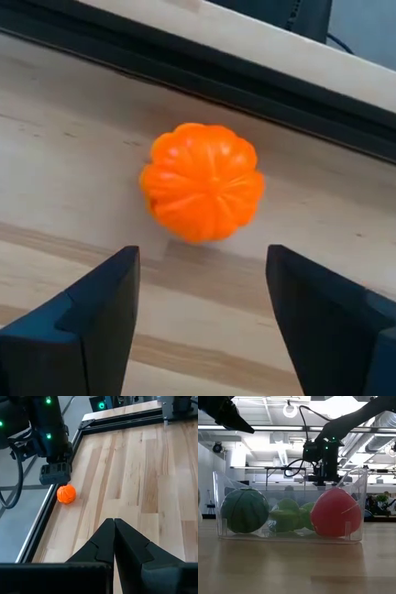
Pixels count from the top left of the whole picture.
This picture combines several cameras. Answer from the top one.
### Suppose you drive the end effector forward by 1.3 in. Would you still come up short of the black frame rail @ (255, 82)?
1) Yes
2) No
1

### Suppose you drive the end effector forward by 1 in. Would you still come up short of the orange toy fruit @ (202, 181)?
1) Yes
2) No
1

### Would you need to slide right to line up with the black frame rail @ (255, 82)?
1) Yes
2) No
1

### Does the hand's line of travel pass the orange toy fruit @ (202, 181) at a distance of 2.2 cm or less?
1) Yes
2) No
1

